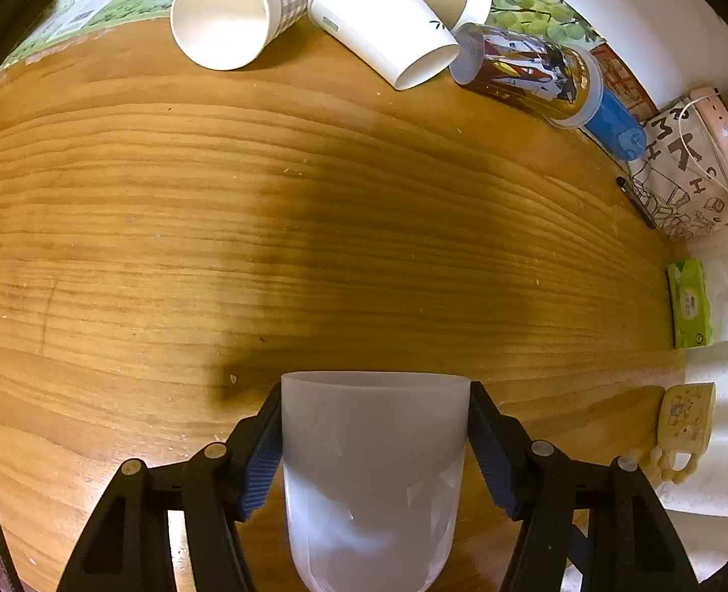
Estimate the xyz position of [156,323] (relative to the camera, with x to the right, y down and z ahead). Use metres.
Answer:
(-0.087, 0.010, 0.109)

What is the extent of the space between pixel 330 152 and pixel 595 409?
261mm

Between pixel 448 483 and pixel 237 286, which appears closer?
pixel 448 483

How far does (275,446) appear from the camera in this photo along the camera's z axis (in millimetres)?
87

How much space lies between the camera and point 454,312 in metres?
0.154

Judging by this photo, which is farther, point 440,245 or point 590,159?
point 590,159

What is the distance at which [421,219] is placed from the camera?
158mm

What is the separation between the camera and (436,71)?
0.556 feet

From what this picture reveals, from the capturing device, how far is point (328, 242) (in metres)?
0.139

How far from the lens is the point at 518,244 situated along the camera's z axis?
0.179 m

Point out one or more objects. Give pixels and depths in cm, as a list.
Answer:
- bench (323, 234): 13.9 cm
- printed tumbler (526, 72): 15.7 cm
- white cup (371, 497): 7.2 cm

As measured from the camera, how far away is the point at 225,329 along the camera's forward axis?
11.8 cm

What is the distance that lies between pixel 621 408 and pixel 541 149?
248 millimetres

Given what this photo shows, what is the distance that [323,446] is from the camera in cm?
7.7

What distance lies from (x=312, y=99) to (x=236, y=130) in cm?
4.8

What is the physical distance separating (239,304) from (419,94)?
0.176 m

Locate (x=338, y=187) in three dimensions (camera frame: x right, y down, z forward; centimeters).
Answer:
(-1.3, -5.3, 14.6)

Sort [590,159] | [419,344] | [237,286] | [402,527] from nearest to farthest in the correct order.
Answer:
[402,527], [237,286], [419,344], [590,159]
